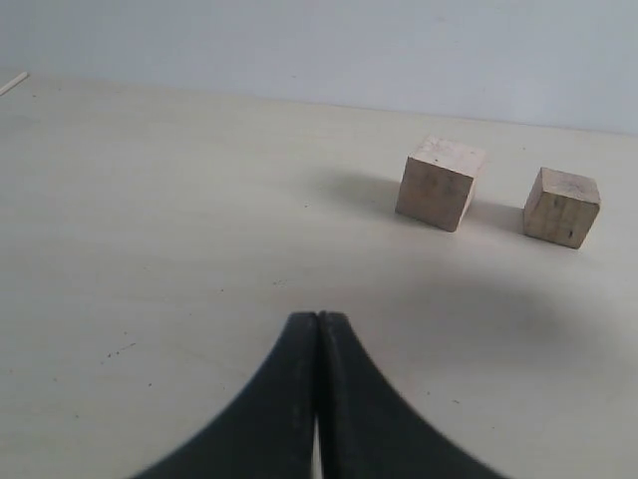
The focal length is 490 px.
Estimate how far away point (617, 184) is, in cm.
55.0
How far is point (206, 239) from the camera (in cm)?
41.2
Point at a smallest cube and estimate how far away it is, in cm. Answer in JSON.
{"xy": [561, 210], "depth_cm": 41.8}
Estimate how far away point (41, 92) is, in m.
0.64
